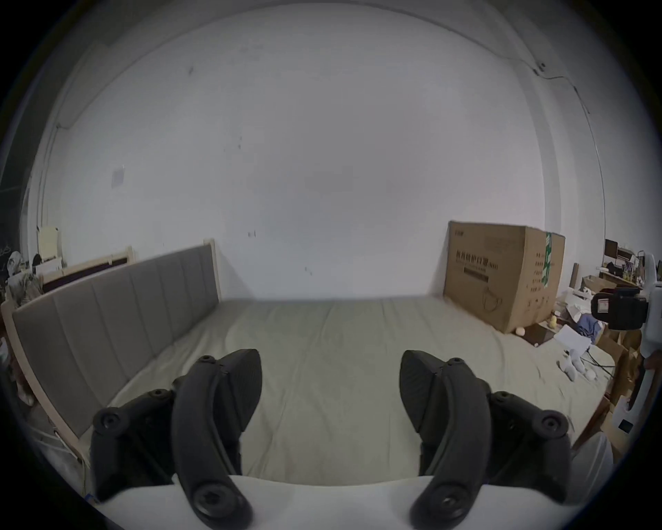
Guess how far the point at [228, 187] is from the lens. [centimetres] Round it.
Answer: 103 centimetres.
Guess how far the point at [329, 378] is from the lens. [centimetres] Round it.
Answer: 53 centimetres.
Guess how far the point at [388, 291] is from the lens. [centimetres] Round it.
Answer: 122 centimetres.
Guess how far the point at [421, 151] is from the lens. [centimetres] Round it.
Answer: 104 centimetres.
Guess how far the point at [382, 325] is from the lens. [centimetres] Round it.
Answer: 85 centimetres.
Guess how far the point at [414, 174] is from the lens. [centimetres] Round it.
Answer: 107 centimetres.
